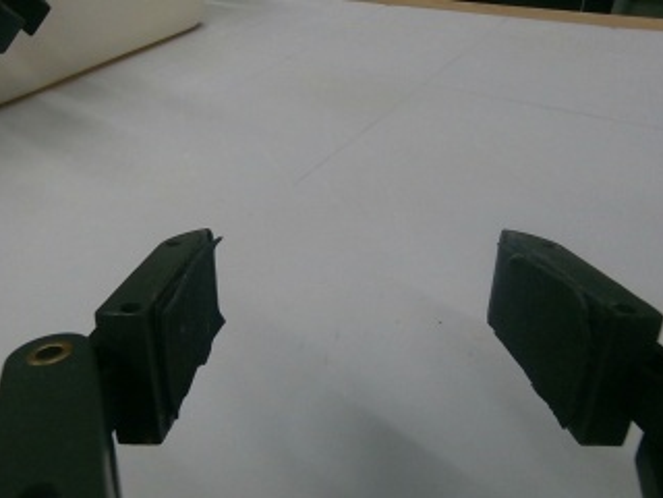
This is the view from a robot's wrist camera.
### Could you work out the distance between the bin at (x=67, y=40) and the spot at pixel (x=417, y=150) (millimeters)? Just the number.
294

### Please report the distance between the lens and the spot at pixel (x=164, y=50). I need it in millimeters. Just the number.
394

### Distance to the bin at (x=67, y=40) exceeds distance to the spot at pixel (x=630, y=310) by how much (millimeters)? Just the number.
272

